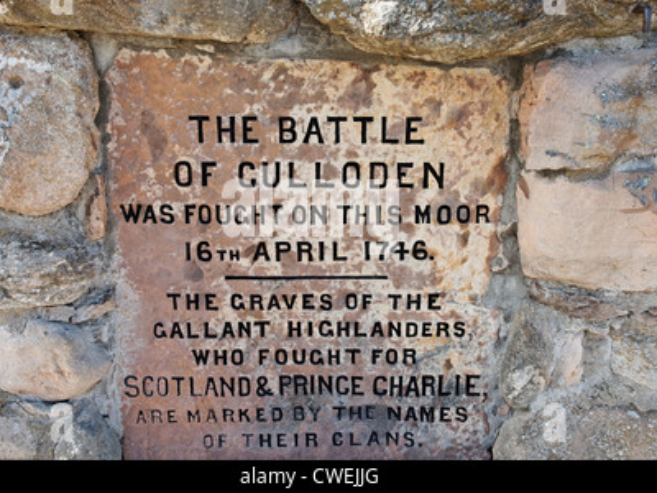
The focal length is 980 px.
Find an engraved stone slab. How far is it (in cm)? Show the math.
Location: (304, 255)
Opposite edges: (242, 61), (370, 456)
Apparent span = sqrt((370 - 242)**2 + (456 - 61)**2) = 415 px
True span ~ 77.5 cm
Depth = focal length * true span / apparent span = 980 * 77.5 / 415 = 183.0 cm
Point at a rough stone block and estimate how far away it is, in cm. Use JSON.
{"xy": [593, 230], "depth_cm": 172.5}
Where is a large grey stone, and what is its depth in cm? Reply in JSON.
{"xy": [41, 360], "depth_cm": 179.2}
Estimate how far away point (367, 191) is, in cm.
181.4
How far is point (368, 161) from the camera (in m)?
1.803
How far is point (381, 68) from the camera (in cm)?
176.5
